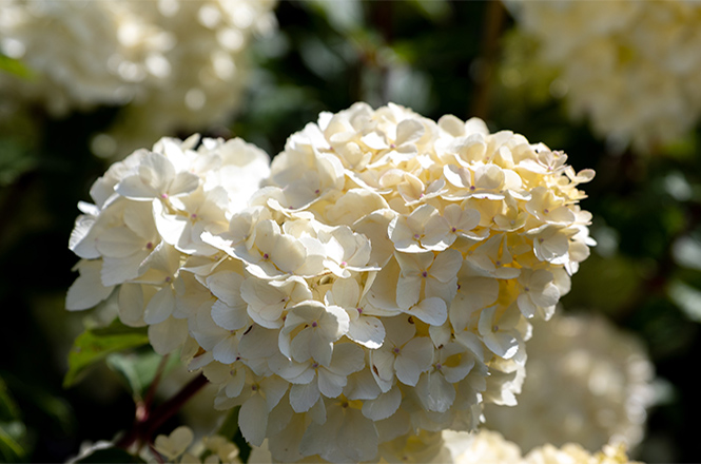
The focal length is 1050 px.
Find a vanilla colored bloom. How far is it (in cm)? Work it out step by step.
Pixel: (342, 272)
Opposite edges: (80, 272), (586, 255)
Apparent size = √((586 − 80)² + (272 − 255)²) = 506 px
True size ≈ 17.1 cm
Distance = focal length × true size / apparent size = 1050 × 17.1 / 506 = 35.5 cm
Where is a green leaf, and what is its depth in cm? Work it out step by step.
Pixel: (101, 347)
Opposite edges: (63, 378), (143, 327)
Apparent size = √((143 − 63)² + (378 − 327)²) = 95 px
True size ≈ 3.8 cm
Distance = focal length × true size / apparent size = 1050 × 3.8 / 95 = 42.0 cm
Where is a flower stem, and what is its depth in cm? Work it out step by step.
Pixel: (159, 414)
Opposite edges: (119, 447), (206, 378)
Apparent size = √((206 − 119)² + (447 − 378)²) = 111 px
True size ≈ 4.4 cm
Distance = focal length × true size / apparent size = 1050 × 4.4 / 111 = 41.6 cm
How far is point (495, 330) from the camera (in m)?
0.36
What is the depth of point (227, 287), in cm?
34.5
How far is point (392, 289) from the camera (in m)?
0.35
